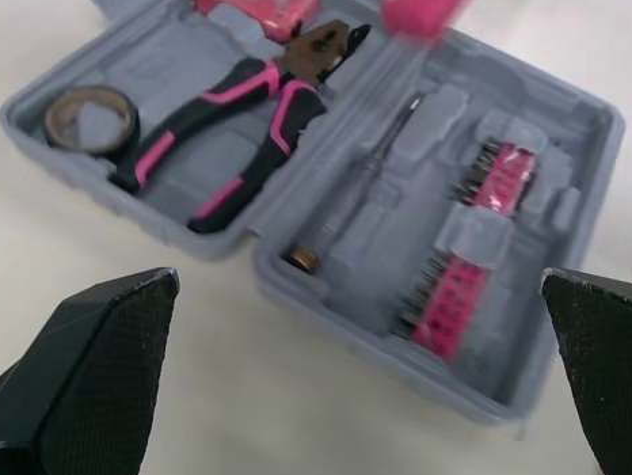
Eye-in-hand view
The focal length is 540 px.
> Where along the depth axis is the surface at (258, 193), counting from the camera?
22.6 cm
> What is the direct line distance between the surface at (197, 200) and the surface at (133, 277)?
13.7 cm
> For this image, determine the depth of the surface at (335, 166).
23.5 cm
> Distance of the surface at (240, 139) from the lens?
24.4 cm
> Find the depth of the surface at (113, 329).
7.3 cm
> The surface at (360, 406) — depth?
18.9 cm
> which is nearer, the surface at (197, 200) or the surface at (133, 277)
the surface at (133, 277)
